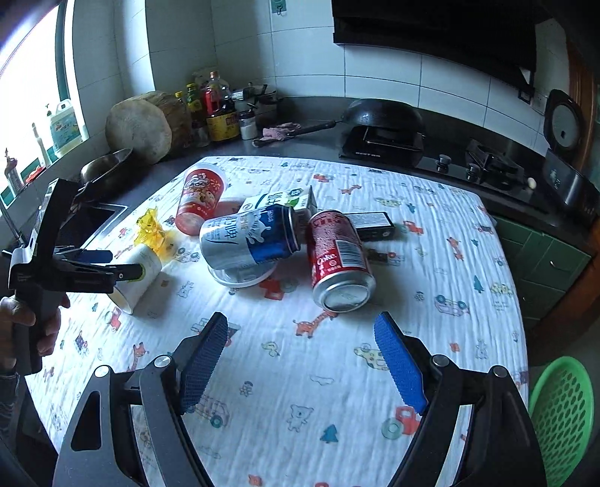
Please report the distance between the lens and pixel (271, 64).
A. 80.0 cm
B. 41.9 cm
A.
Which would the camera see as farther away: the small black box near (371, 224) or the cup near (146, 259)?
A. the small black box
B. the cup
A.
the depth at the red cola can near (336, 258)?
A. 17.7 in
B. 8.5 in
B.
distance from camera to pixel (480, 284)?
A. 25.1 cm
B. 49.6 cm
A.
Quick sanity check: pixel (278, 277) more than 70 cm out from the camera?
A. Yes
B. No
B.
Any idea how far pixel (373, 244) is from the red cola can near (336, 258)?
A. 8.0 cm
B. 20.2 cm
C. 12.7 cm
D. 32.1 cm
C.
